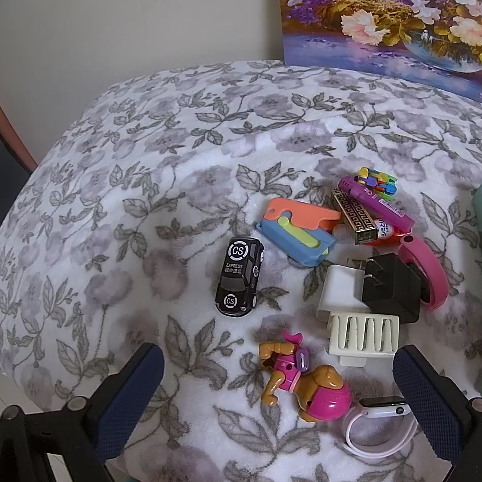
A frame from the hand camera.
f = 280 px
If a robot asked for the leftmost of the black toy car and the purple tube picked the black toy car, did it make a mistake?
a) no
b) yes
a

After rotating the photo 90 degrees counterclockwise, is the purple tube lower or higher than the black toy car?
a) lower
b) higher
b

